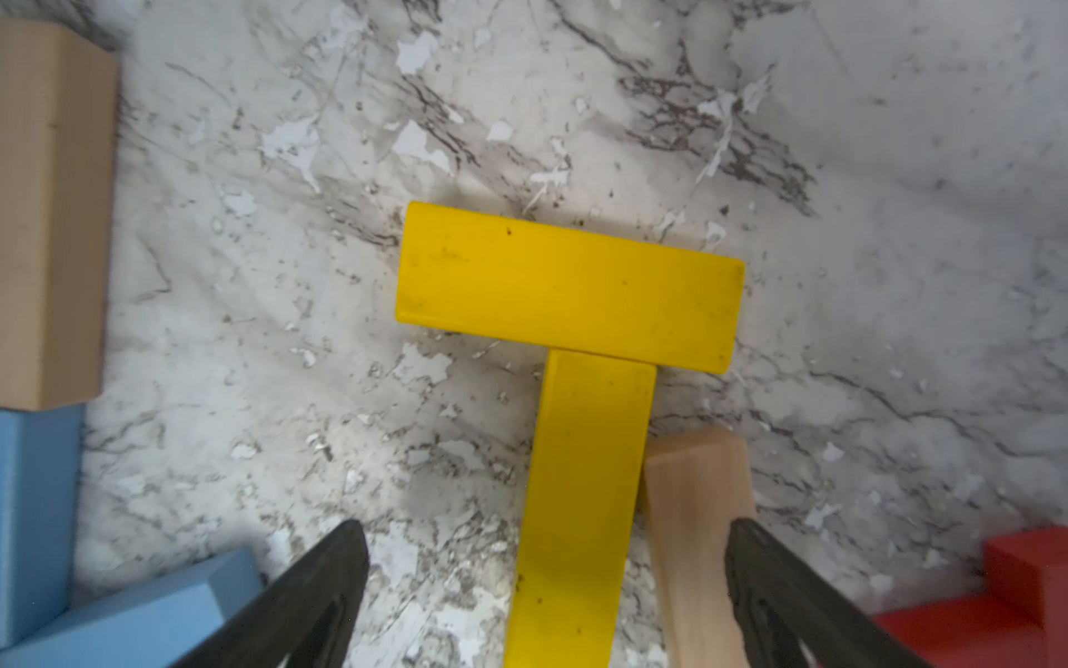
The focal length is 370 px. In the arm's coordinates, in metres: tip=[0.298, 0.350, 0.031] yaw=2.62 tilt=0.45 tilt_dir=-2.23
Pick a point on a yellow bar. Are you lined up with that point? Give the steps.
Yellow bar: pixel (585, 463)
Going straight down, the gripper lands at: (536, 529)
Error right in the image ≈ 0.013 m
Error up in the image ≈ 0.017 m
Image right, in the arm's axes = (cos(yaw), sin(yaw)) = (cos(2.62), sin(2.62)) = (-0.867, 0.498)
Image up, in the arm's axes = (-sin(yaw), cos(yaw)) = (-0.498, -0.867)
Move = error right · image right + error up · image up = 0.013 · (-0.867, 0.498) + 0.017 · (-0.498, -0.867) = (-0.020, -0.008) m
Target = tip + move = (0.298, 0.350) + (-0.020, -0.008) = (0.278, 0.342) m
Length of the move = √((-0.020)² + (-0.008)²) = 0.022 m
Lined up (within 0.02 m)? 0.022 ≥ 0.02, so no
